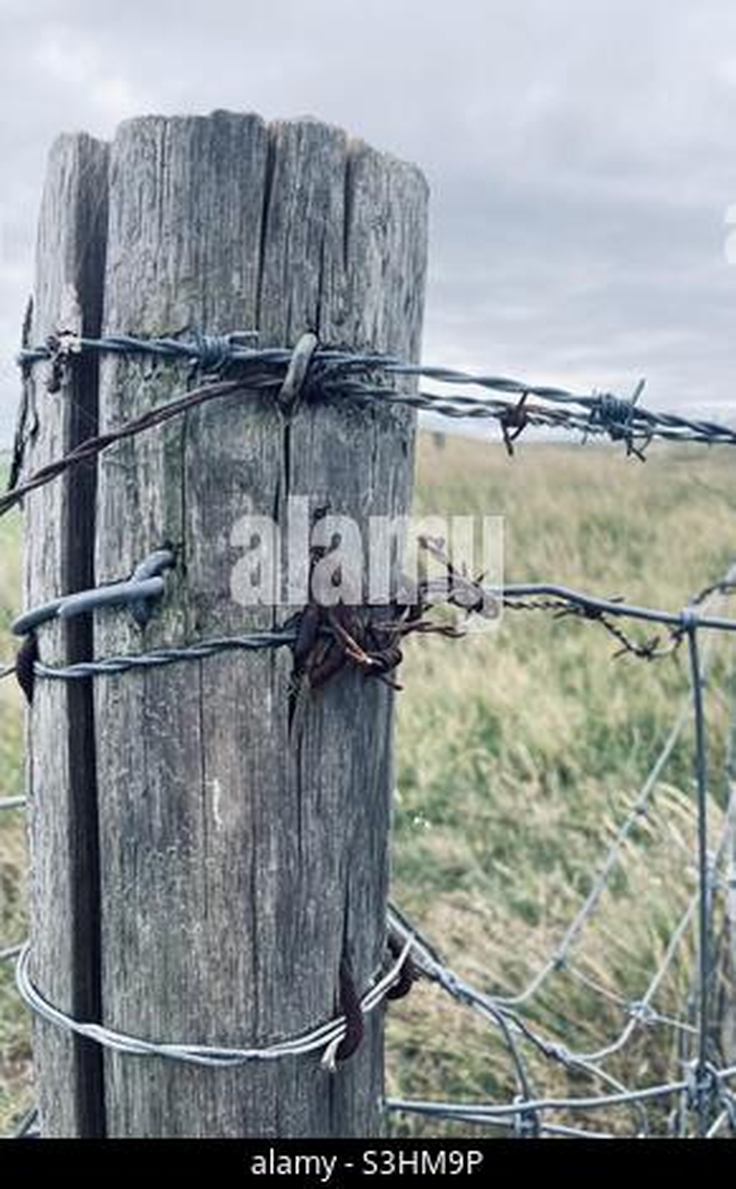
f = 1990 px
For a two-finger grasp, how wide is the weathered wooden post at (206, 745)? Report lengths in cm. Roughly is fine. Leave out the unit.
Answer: 13
